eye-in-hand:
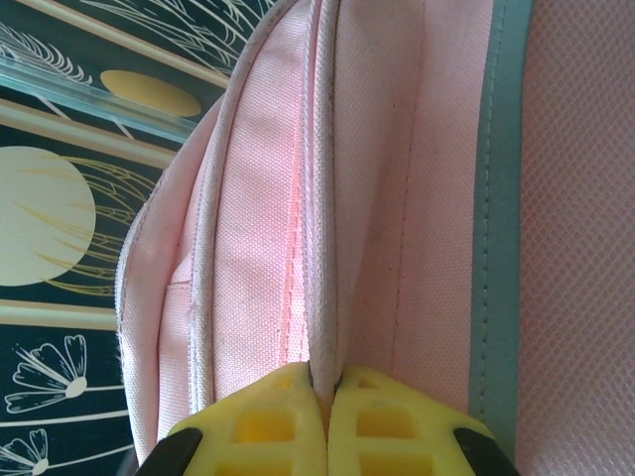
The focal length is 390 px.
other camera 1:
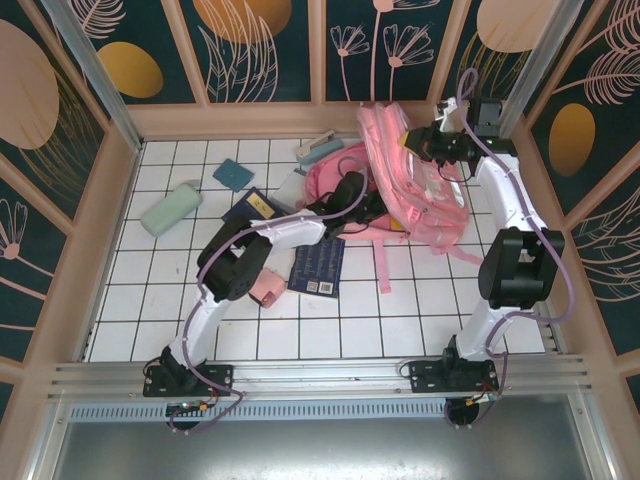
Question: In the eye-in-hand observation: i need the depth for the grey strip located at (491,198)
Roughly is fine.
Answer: about 87mm

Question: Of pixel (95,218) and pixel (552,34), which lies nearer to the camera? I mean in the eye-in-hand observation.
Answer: pixel (552,34)

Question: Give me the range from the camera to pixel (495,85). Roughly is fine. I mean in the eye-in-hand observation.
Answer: about 91mm

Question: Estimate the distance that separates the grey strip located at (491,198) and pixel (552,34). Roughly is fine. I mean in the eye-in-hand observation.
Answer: about 42mm

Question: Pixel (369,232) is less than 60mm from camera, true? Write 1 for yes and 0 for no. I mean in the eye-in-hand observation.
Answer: 0

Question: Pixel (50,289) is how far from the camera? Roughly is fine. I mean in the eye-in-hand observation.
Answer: about 733mm

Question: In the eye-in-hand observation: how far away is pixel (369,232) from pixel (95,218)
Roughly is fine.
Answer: about 816mm

